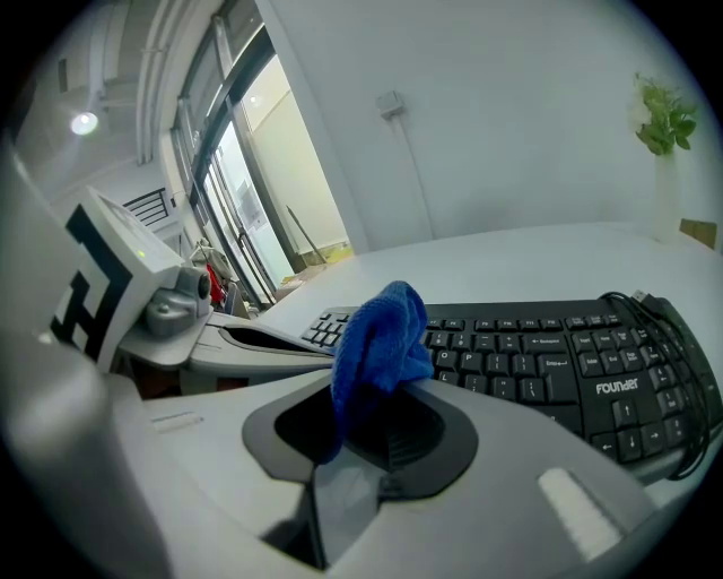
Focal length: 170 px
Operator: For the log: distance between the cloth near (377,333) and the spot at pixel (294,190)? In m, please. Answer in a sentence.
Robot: It comes to 1.481 m.
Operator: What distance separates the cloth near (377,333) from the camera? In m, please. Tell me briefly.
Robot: Looks like 0.078 m.
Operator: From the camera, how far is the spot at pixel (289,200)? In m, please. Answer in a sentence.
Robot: It's roughly 1.274 m from the lens.
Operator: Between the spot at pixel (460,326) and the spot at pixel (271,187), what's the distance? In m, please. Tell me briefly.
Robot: Estimated: 1.733 m.
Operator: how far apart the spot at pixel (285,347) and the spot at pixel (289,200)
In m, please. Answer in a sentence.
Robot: I'd say 1.489 m.
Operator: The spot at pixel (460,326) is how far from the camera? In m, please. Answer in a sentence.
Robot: It's 0.139 m away.
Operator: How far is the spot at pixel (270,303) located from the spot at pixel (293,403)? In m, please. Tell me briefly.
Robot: Roughly 2.748 m in a straight line.
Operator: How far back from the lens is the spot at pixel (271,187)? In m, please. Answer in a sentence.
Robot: The spot at pixel (271,187) sits about 1.288 m away.
